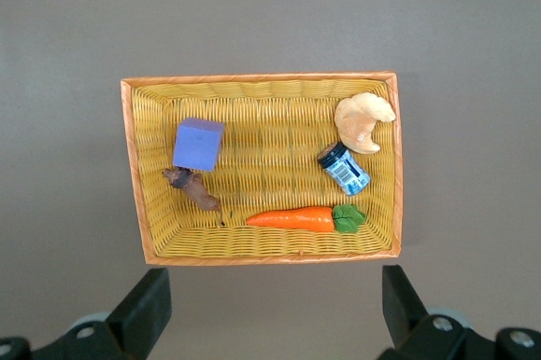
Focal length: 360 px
Query: Do you know how wide the yellow tray is? Tell me briefly.
Result: About 0.399 metres.
